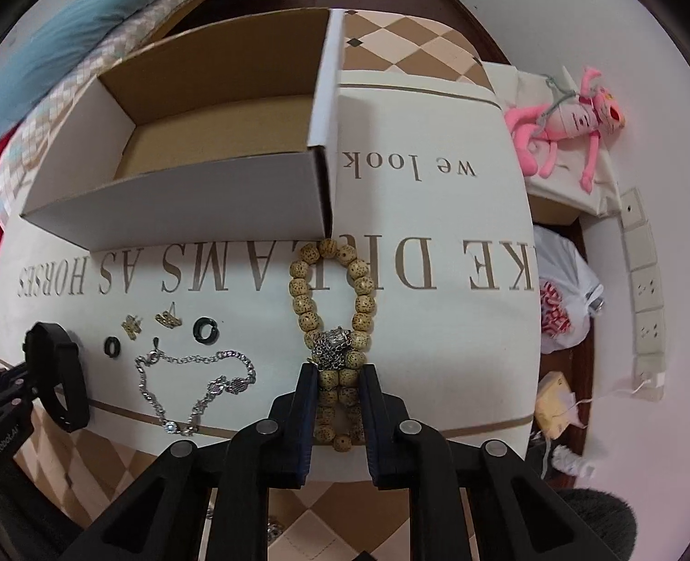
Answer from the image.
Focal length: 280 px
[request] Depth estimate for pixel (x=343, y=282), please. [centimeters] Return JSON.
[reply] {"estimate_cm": 13.8}
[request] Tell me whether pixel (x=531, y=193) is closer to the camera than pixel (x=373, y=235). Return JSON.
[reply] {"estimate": false}
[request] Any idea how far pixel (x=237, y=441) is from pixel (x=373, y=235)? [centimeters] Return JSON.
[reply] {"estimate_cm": 11.2}
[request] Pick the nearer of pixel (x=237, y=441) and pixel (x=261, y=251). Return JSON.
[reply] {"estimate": "pixel (x=237, y=441)"}
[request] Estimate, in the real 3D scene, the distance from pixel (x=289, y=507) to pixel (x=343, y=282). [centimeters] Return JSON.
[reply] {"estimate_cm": 12.2}
